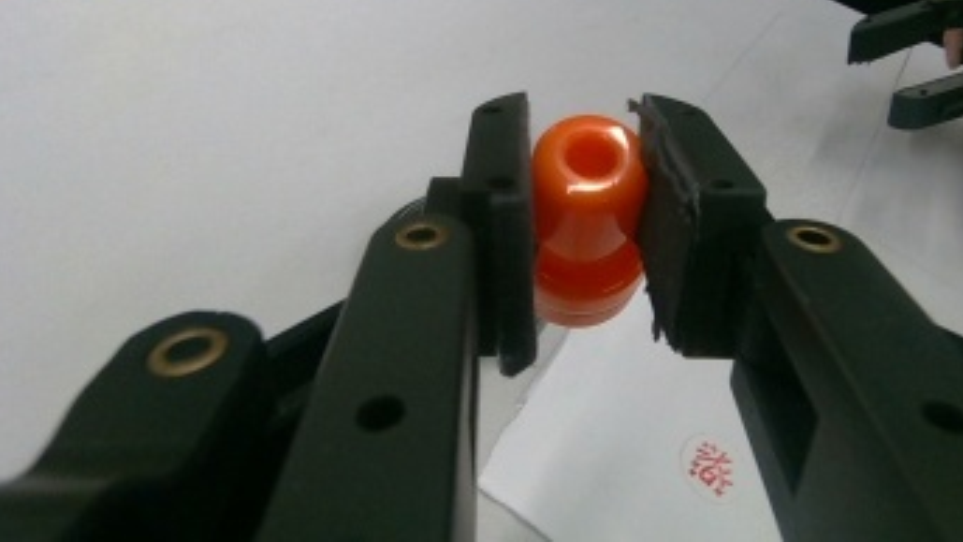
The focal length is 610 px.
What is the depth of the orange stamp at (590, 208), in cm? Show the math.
Physical size ≈ 3.7 cm
Edge pixels: (587, 115), (595, 323)
Apparent size = √((595 - 587)² + (323 - 115)²) = 208 px
Depth = focal length × physical size / apparent size = 610 × 3.7 / 208 = 10.9 cm
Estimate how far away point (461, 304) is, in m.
0.06
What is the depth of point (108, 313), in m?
0.20
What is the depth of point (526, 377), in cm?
21.5
